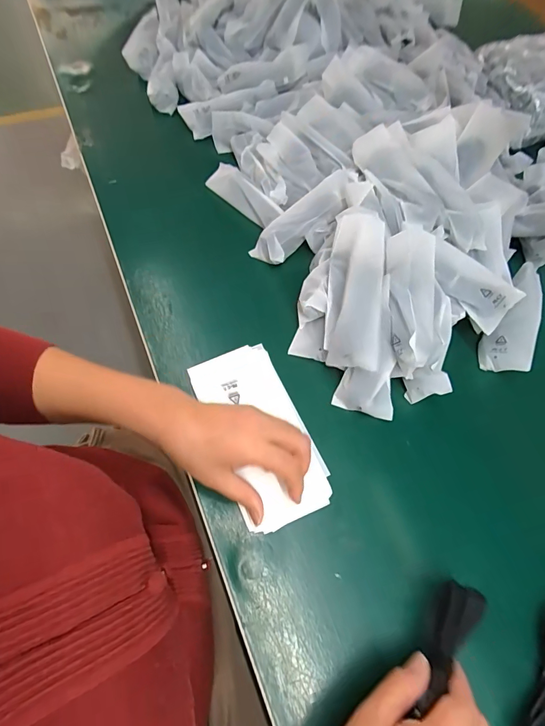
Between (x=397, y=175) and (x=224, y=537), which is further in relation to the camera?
(x=397, y=175)

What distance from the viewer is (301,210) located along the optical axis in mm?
465

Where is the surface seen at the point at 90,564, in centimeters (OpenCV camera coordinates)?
(-9.6, 10.6, 19.8)

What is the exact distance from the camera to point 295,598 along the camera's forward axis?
32.9 cm

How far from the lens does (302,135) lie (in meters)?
0.506

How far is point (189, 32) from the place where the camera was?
59.5cm

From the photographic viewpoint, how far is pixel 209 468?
0.307 meters

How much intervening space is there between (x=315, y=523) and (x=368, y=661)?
113 mm

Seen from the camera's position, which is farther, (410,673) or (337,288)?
(337,288)

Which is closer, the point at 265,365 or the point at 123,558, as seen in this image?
the point at 123,558

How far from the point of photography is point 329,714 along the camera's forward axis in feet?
0.967

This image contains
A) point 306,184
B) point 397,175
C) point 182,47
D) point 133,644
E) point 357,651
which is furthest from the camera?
point 182,47

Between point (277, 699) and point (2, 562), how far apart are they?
24.9 centimetres

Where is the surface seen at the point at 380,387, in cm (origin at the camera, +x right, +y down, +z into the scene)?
(11.2, 2.5, 39.2)

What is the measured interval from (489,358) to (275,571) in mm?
326

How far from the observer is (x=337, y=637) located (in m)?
0.320

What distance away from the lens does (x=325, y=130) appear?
51.4 cm

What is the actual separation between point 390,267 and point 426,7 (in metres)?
0.669

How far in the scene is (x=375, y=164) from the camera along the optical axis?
1.541ft

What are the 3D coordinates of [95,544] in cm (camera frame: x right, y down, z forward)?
(-9.7, 10.0, 20.7)

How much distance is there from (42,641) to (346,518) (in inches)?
10.26

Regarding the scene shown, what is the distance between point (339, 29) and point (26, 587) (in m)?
0.801

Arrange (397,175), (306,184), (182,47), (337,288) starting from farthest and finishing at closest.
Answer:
(182,47), (306,184), (397,175), (337,288)
